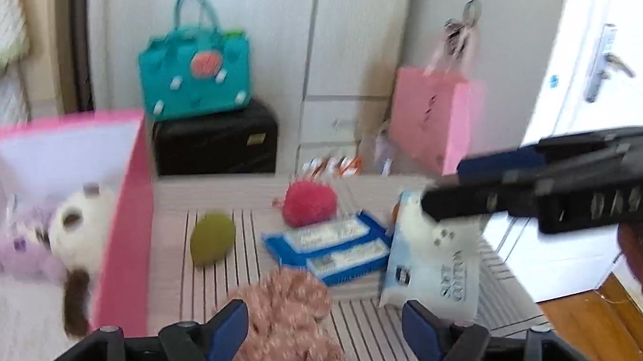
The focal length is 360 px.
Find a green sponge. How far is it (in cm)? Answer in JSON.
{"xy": [212, 239], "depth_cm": 31.0}
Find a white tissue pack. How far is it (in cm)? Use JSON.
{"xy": [433, 263], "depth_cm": 32.3}
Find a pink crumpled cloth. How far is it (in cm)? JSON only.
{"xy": [286, 334], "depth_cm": 23.0}
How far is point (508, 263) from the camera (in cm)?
100.6
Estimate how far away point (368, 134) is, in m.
1.339
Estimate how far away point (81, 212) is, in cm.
25.0
